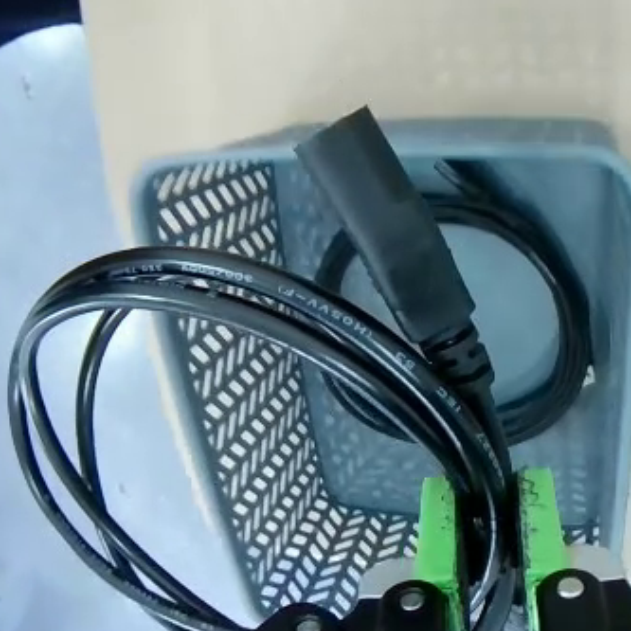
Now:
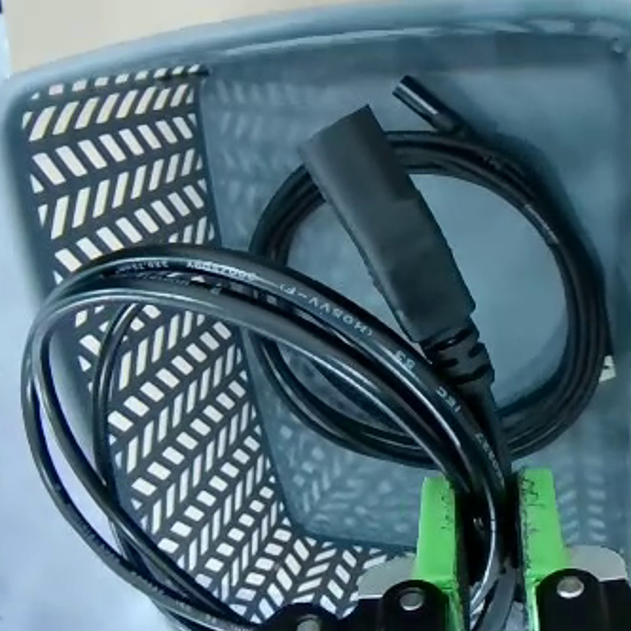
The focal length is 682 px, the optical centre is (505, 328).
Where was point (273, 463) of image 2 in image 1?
[317, 444]
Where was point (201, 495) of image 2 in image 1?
[266, 469]
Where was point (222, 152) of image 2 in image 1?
[291, 200]
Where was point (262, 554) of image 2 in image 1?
[305, 519]
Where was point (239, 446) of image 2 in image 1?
[293, 430]
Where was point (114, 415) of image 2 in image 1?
[210, 405]
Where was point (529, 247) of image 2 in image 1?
[532, 282]
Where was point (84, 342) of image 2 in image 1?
[193, 349]
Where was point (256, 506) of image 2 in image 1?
[303, 480]
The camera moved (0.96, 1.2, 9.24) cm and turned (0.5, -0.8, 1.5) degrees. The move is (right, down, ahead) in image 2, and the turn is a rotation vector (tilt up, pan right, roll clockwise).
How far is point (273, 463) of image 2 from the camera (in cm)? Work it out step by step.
Same point in image 1: (317, 444)
Lens distortion: too large to triangulate
Depth by eye ≈ 37.9 cm
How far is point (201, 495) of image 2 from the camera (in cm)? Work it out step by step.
Same point in image 1: (266, 469)
Lens distortion: too large to triangulate
Depth by eye ≈ 30.8 cm
